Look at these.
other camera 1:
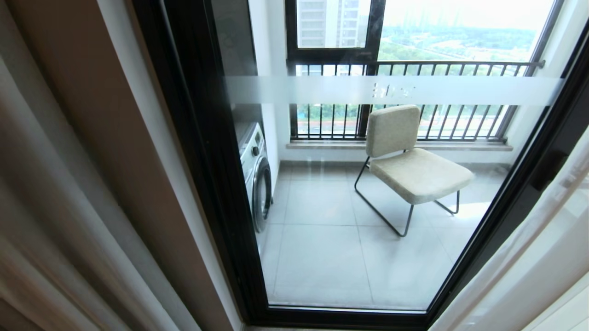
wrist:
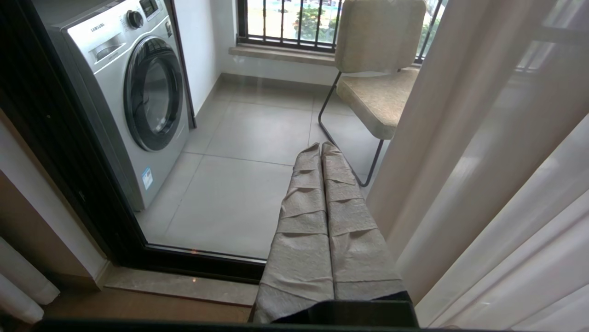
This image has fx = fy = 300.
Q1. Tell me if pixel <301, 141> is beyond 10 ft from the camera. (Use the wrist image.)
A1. no

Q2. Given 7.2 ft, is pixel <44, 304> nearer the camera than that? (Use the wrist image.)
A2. yes

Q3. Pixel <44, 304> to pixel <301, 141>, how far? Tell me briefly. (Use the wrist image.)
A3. About 4.3 ft.

